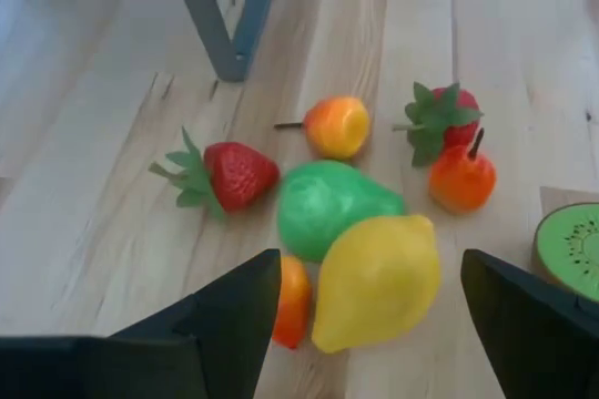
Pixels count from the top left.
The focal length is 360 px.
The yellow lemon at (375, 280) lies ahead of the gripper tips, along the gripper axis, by 0.010 m.
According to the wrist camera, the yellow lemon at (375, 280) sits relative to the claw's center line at 0.012 m down.
